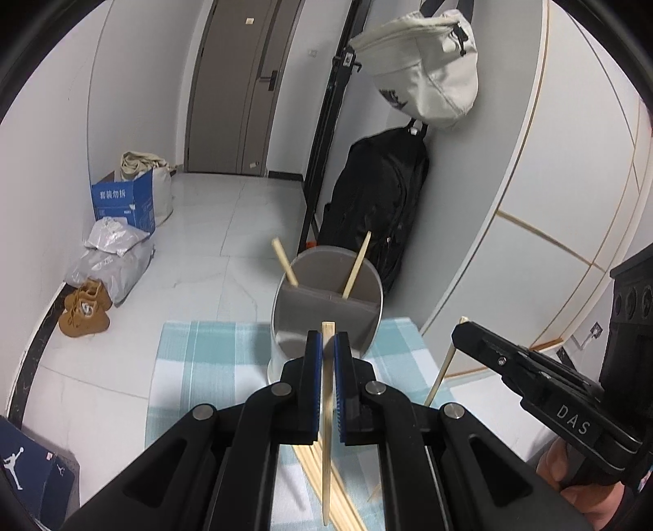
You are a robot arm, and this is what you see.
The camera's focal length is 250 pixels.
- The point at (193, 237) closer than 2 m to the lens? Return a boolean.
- True
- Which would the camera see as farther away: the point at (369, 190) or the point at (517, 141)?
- The point at (369, 190).
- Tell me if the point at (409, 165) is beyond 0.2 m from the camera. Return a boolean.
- True
